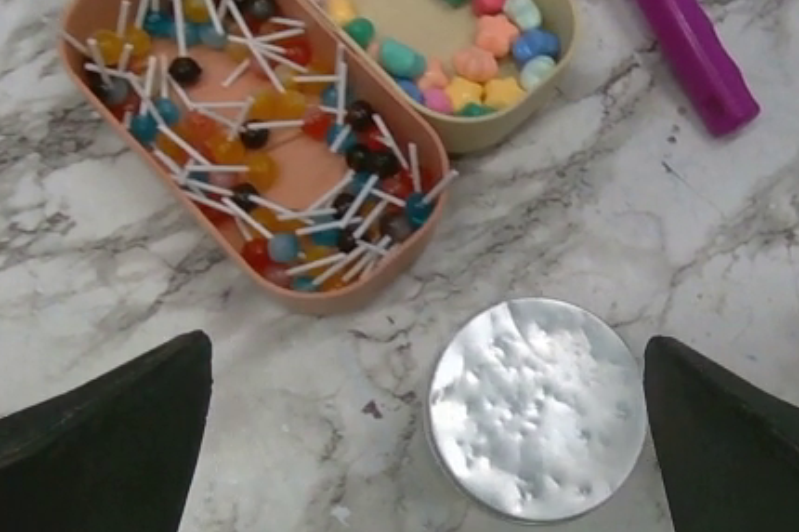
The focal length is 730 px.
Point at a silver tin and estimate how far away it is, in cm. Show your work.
Location: (534, 406)
Edge pixels: (450, 345), (627, 477)
Size in the image = sqrt((627 - 450)**2 + (477 - 345)**2) = 221 px
Actual size ~ 8.1 cm
Distance from the camera = focal length * actual size / size in the image = 730 * 8.1 / 221 = 26.8 cm
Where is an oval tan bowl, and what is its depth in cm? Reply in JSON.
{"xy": [91, 12], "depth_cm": 33.1}
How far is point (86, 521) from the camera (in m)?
0.099
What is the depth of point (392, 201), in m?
0.325
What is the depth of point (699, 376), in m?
0.119
